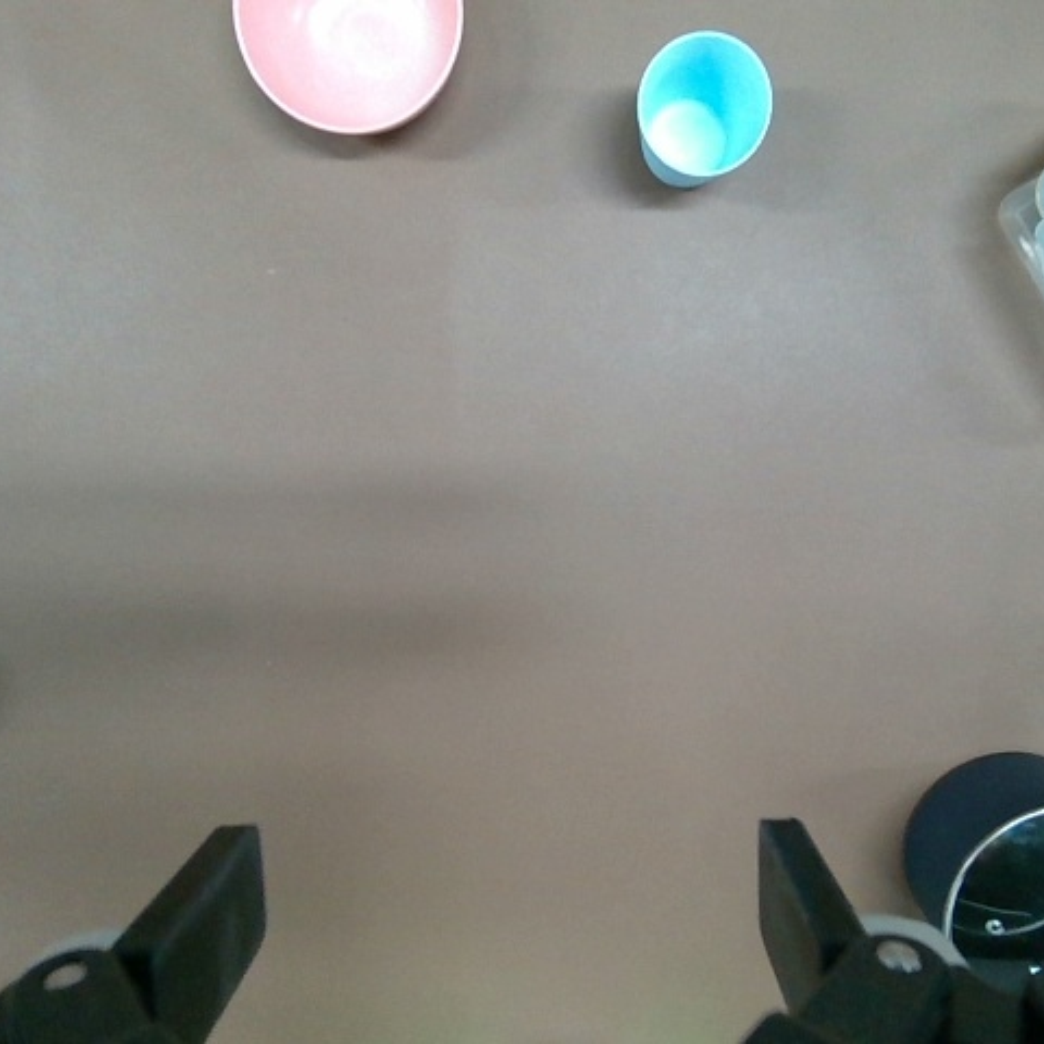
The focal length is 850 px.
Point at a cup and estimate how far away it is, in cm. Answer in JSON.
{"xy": [703, 92], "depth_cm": 53.2}
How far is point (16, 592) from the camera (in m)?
0.604
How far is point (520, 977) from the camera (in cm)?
66.0
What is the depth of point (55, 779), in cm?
62.9
